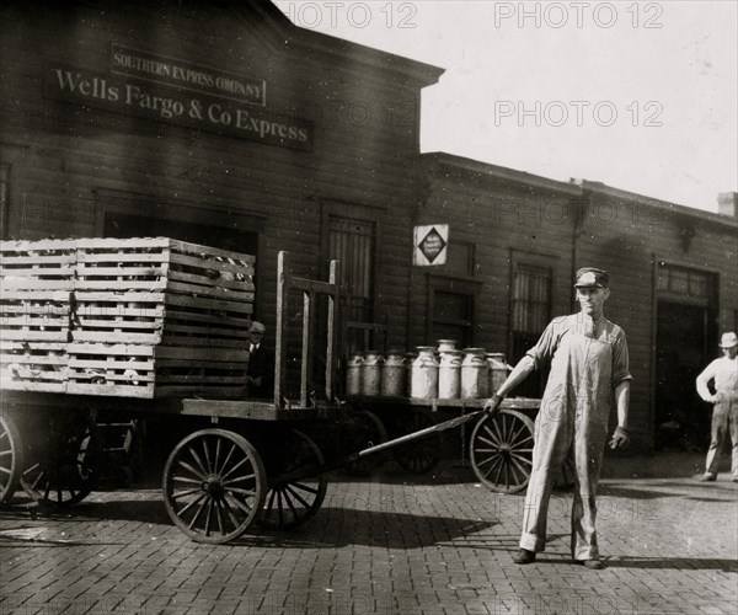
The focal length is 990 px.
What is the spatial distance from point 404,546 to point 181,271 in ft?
9.17

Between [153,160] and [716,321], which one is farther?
[716,321]

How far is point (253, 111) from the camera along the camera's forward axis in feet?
46.3

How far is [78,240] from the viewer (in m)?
8.09

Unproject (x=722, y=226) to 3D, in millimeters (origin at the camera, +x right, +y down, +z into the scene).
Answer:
(8213, -1871, 22984)

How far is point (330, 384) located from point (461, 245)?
9656 mm

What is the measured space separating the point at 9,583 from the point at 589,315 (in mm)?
4280

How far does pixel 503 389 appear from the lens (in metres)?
7.28

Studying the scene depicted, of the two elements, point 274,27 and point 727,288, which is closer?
point 274,27

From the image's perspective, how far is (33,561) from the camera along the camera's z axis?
659 cm

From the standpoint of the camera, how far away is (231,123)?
13.8 meters

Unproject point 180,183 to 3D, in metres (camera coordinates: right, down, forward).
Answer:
(-2.53, -1.66, 13.28)

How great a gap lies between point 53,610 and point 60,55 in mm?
8618

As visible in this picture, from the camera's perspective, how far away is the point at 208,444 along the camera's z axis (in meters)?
7.82

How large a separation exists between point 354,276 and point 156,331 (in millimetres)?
8139

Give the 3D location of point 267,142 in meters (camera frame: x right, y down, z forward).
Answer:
(-1.47, -2.39, 14.29)

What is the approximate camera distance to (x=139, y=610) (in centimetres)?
543

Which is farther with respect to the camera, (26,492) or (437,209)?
(437,209)

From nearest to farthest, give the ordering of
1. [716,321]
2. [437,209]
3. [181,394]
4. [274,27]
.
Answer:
[181,394] → [274,27] → [437,209] → [716,321]

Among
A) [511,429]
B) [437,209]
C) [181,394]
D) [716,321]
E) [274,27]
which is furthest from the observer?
[716,321]

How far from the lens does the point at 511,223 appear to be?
1842 centimetres

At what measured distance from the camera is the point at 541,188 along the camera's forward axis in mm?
18812

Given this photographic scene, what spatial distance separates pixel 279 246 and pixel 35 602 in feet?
30.4
